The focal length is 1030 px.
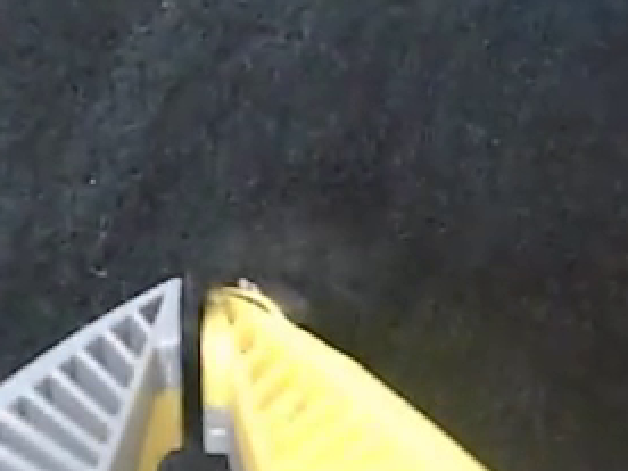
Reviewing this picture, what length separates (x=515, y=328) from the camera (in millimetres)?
149

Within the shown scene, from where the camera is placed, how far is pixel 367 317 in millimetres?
147

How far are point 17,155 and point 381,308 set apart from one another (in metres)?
0.056

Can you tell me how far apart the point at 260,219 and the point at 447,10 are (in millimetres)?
40

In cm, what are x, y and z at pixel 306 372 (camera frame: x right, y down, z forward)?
(-0.1, 1.5, 11.7)

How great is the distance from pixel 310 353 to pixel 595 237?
5.1cm

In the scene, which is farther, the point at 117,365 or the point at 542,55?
the point at 542,55

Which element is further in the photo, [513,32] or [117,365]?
[513,32]

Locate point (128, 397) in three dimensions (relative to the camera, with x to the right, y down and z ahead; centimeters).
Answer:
(-2.0, 1.7, 11.0)

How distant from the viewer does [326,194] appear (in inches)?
5.75

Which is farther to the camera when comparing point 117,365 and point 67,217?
point 67,217

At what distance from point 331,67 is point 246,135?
15mm

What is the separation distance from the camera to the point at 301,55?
0.476ft

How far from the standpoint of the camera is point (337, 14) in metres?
0.145

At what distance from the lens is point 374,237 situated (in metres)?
0.147

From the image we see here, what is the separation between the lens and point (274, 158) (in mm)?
145

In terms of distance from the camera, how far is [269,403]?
112mm

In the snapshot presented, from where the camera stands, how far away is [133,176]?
0.144 meters

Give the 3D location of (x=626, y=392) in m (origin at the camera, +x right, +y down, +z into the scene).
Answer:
(0.043, 0.022, 0.150)
